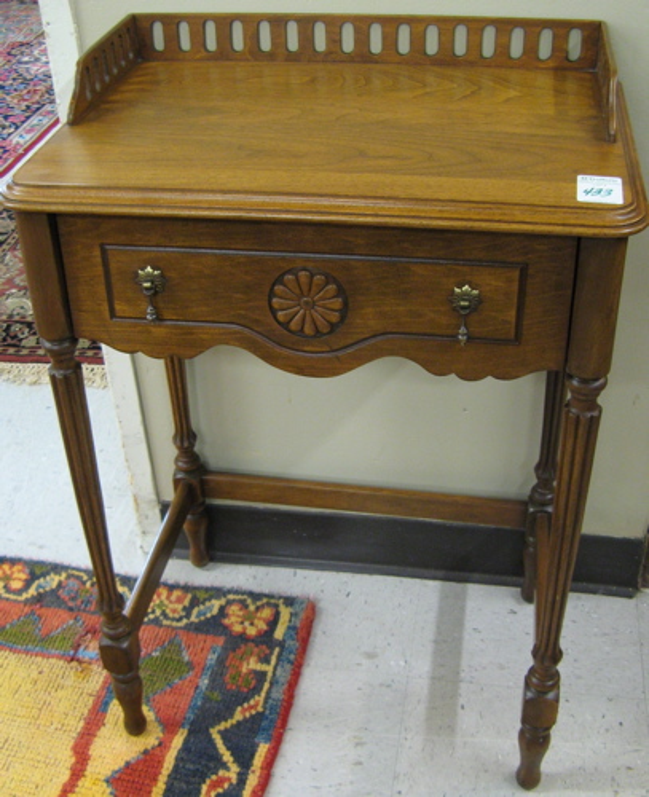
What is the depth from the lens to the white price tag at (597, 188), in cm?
103.5
